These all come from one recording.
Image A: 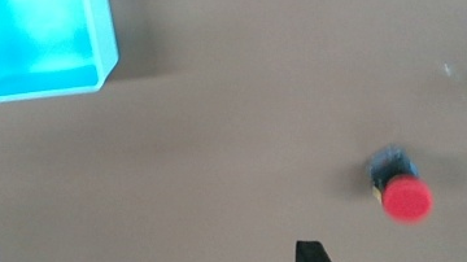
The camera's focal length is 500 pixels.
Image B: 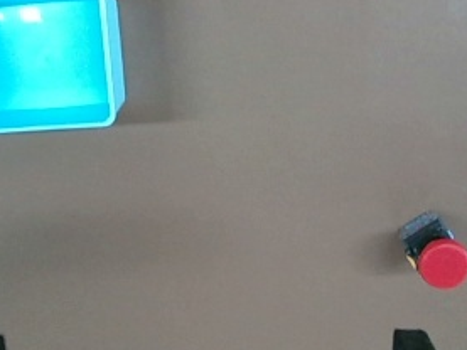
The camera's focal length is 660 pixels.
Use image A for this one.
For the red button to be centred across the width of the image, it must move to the left.
